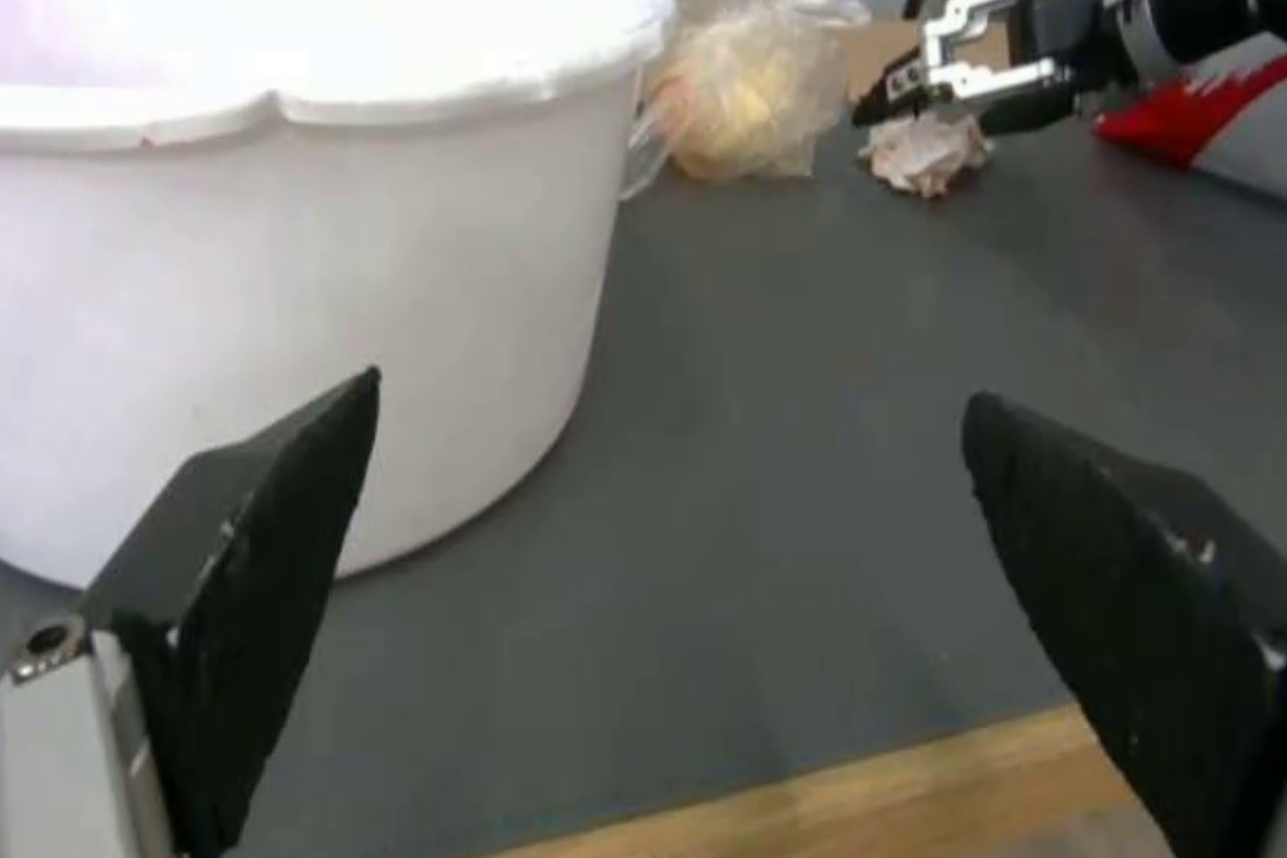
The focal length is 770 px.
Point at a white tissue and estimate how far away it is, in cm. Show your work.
Pixel: (917, 152)
Edge pixels: (871, 169), (987, 140)
Apparent size = sqrt((987 - 871)^2 + (169 - 140)^2) = 120 px
Physical size: about 6.5 cm
Depth = focal length * physical size / apparent size = 770 * 6.5 / 120 = 41.7 cm
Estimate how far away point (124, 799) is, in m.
0.07
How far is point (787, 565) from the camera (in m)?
0.21
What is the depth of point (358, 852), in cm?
14.1
